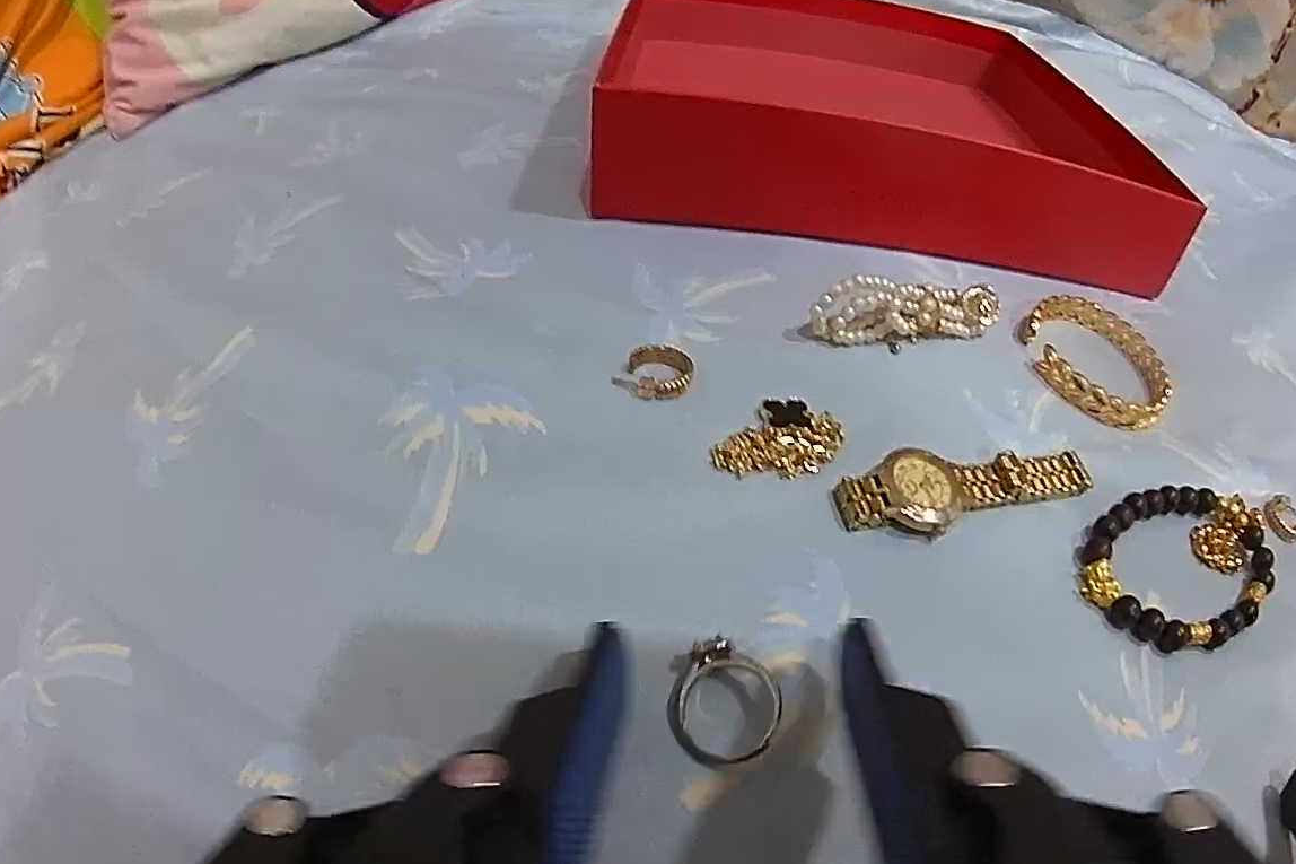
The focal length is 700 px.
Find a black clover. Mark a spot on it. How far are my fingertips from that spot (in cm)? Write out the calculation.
Where the fingertips would meet: pixel (727, 638), depth ≈ 13.1 cm
Black clover: pixel (779, 441), depth ≈ 17.0 cm
Forward = object depth − fingertip depth = 17.0 − 13.1 = 3.9 cm
Right of the fingertips ≈ 1.3 cm
Down from the fingertips ≈ -3.9 cm
Total distance = √(forward² + right² + down²) = √(3.9² + 1.3² + (-3.9)²) = 5.7 cm
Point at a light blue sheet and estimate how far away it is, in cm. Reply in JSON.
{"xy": [198, 401], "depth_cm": 15.3}
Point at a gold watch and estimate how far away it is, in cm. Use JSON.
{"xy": [954, 490], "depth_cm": 16.3}
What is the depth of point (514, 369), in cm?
17.6
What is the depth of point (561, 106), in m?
0.297
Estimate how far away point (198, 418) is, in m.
0.149
